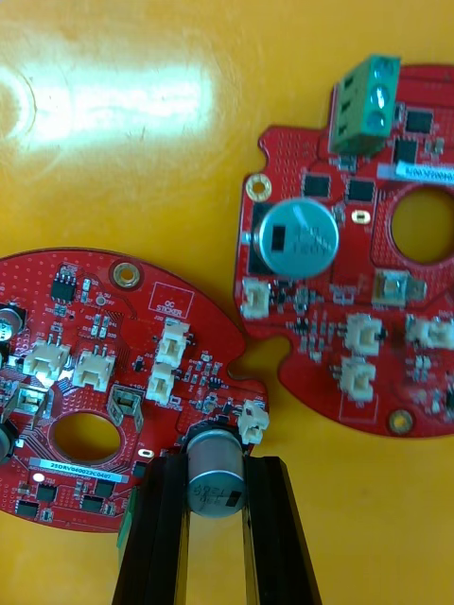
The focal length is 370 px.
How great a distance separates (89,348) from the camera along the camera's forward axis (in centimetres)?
9.5

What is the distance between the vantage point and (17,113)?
0.092 meters

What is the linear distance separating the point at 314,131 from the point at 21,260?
0.076 m

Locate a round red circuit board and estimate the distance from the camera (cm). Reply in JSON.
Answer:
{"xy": [105, 406], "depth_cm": 10.0}

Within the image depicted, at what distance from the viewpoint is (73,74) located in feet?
0.293

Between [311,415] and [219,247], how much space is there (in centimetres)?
5.8

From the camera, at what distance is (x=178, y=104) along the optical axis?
0.298 ft

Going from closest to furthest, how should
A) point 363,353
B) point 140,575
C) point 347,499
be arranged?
point 140,575
point 363,353
point 347,499

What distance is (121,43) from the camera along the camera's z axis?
3.45 inches

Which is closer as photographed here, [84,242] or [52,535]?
[84,242]

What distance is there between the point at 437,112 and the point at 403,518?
0.123 metres

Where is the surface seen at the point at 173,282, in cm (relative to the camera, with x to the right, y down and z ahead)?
(-1.1, -0.3, 9.1)

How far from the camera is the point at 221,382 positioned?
99mm

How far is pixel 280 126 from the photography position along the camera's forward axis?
3.47 inches

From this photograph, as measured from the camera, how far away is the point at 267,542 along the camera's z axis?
7.6 centimetres

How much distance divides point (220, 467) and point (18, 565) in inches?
3.87

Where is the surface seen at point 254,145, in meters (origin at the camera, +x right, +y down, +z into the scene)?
(0.009, -0.037, 0.093)

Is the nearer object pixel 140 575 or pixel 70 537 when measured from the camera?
pixel 140 575
